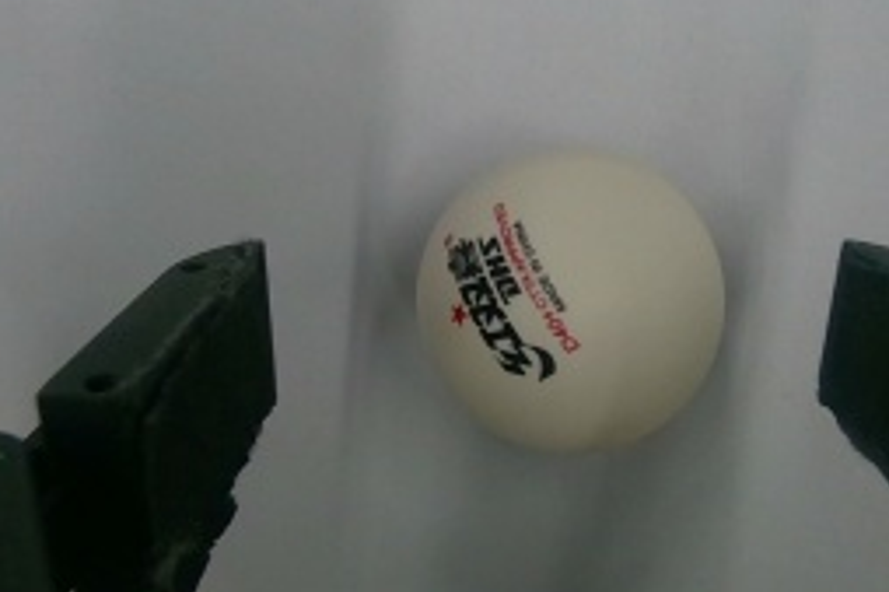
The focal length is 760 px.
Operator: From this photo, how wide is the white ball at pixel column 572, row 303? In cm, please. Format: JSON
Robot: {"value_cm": 4.0}
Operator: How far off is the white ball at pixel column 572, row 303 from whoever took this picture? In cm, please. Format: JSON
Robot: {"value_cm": 8.9}
